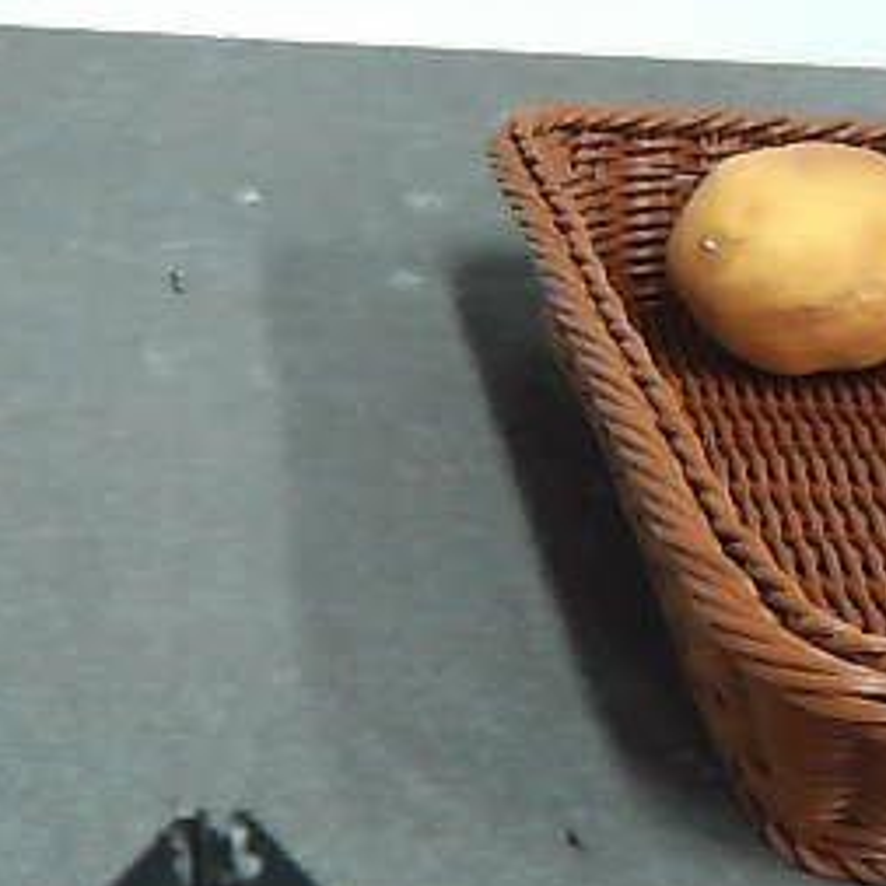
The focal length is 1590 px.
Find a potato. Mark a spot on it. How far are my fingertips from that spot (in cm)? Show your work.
Where the fingertips would meet: pixel (214, 866), depth ≈ 13.3 cm
Potato: pixel (814, 253), depth ≈ 41.1 cm
Forward = object depth - fingertip depth = 41.1 - 13.3 = 27.8 cm
Right of the fingertips ≈ 15.4 cm
Down from the fingertips ≈ -10.2 cm
Straight-line distance = √(forward² + right² + down²) = √(27.8² + 15.4² + (-10.2)²) = 33.4 cm
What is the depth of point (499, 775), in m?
0.31
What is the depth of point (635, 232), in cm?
48.7
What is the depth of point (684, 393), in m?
0.43
